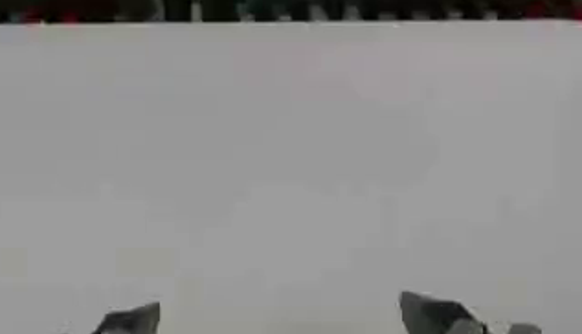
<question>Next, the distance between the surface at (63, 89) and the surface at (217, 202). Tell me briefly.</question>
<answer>It's about 215 mm.</answer>
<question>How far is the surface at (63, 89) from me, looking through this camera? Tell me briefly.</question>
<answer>505 mm.</answer>
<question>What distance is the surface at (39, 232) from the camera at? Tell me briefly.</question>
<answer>Roughly 345 mm from the viewpoint.</answer>
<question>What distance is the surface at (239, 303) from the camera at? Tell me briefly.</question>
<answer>Approximately 301 mm.</answer>
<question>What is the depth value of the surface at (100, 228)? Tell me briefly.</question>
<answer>It's roughly 349 mm from the lens.</answer>
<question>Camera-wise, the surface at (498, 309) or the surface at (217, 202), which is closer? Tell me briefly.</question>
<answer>The surface at (498, 309).</answer>
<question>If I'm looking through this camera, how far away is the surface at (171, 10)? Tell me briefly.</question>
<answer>1020 mm from the camera.</answer>
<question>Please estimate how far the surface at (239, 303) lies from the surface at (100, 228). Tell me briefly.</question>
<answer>Looks like 104 mm.</answer>
